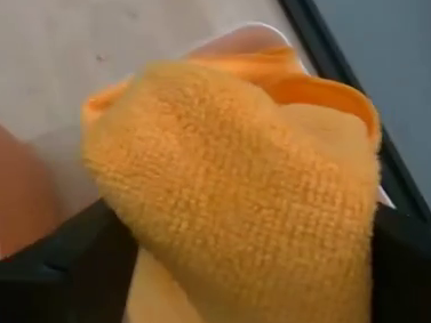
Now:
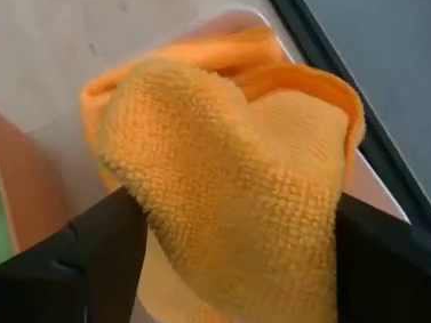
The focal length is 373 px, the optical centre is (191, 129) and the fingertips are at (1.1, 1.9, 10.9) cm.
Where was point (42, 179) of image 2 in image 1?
[36, 191]
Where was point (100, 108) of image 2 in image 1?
[99, 120]
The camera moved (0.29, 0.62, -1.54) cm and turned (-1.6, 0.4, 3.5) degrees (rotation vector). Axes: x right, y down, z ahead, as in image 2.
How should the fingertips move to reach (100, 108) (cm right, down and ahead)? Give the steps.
Match in image 1: (99, 120)
Lens distortion: small
Corrected for the turn = (99, 120) rotated by (1.6, -0.4, -3.5) degrees = (95, 115)
Parallax in y = 115 - 108 = 7 px, too small to triangulate
Depth ≈ 24.0 cm
Right of the camera = (x - centre x) * depth / focal length = (100 - 191) * 24.0 / 373 = -5.9 cm
Down from the camera = (y - centre y) * depth / focal length = (108 - 129) * 24.0 / 373 = -1.4 cm
From the fingertips = (right, down, depth) - fingertips = (-5.9, -1.4, 24.0) - (1.1, 1.9, 10.9) = (-7.0, -3.3, 13.1) cm
Between the fingers? no
